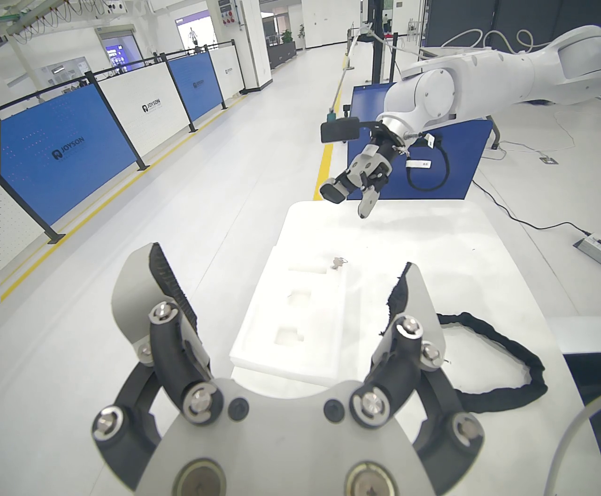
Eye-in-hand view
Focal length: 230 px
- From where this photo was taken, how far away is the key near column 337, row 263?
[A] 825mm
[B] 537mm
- [B]
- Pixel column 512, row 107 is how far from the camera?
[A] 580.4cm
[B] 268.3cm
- [B]
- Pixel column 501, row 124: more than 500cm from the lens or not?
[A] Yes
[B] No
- [B]
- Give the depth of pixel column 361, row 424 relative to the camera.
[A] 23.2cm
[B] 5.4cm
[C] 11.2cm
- [B]
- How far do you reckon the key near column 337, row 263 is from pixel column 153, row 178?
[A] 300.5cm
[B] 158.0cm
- [A]
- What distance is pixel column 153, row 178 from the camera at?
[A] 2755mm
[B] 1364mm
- [A]
